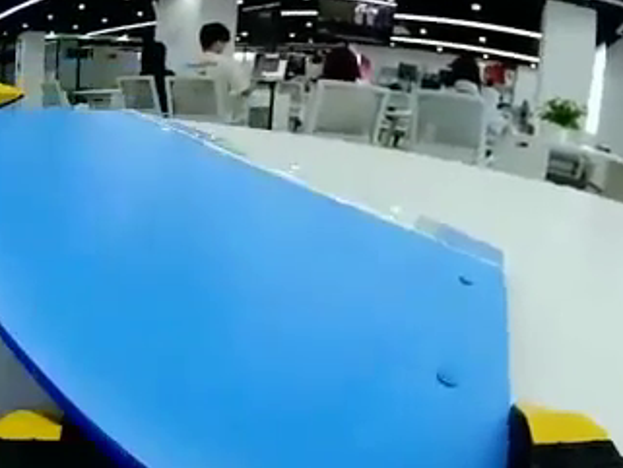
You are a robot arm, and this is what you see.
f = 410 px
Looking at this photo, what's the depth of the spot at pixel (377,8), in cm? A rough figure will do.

About 281 cm.

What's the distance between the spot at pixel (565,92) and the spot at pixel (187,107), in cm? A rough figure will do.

About 486 cm.

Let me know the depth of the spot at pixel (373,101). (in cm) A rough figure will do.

About 226 cm.

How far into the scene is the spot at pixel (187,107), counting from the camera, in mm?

About 2526 mm.

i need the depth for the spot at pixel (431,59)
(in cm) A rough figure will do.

About 529 cm.

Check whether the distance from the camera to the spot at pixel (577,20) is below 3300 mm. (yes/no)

No.

